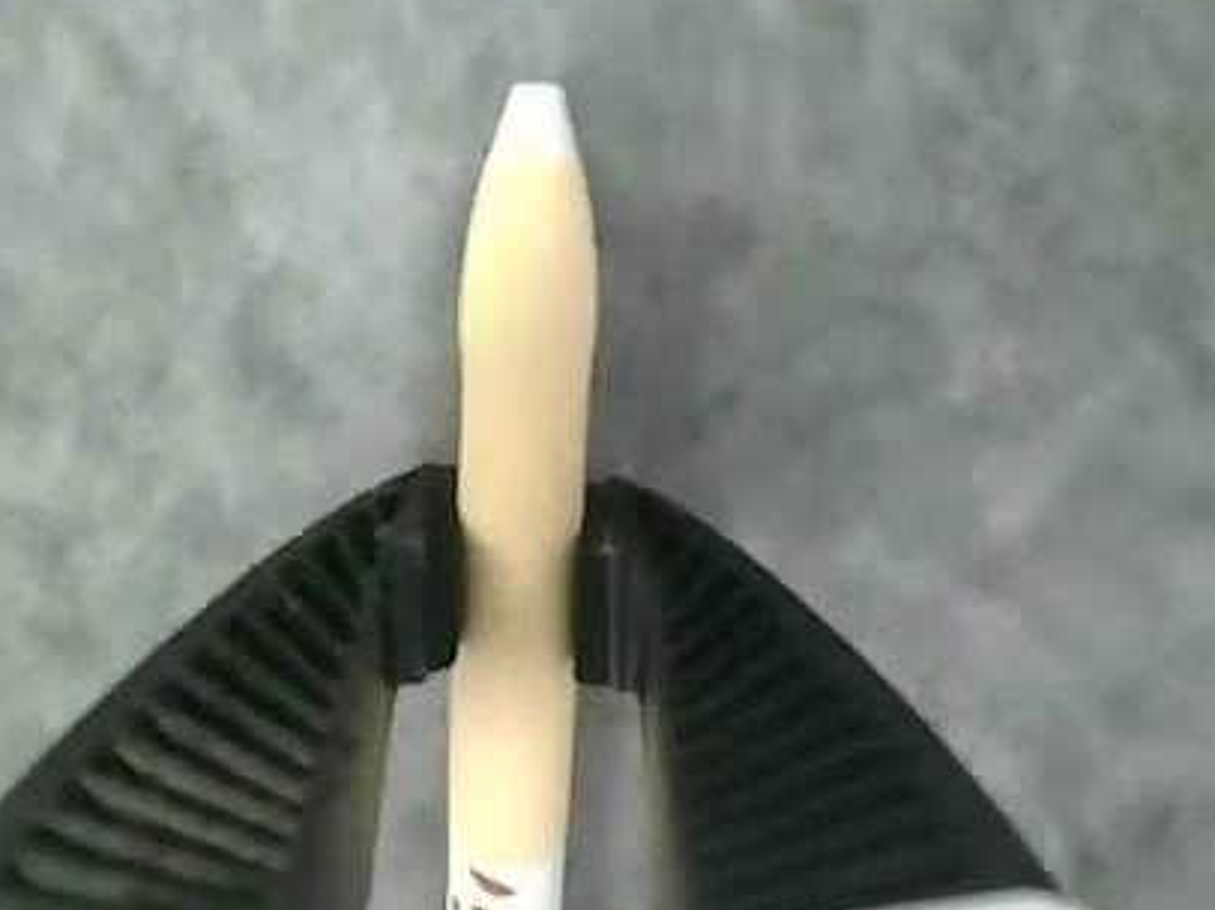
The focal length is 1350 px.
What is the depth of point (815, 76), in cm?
11.8
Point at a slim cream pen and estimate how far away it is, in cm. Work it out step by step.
Pixel: (528, 297)
Endpoints: (460, 547), (577, 551)
Size in the image = sqrt((577 - 460)^2 + (551 - 547)^2) = 117 px
Actual size: about 1.0 cm
Depth = focal length * actual size / size in the image = 1350 * 1.0 / 117 = 11.5 cm
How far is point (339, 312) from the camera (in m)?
0.12
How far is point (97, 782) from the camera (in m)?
0.09
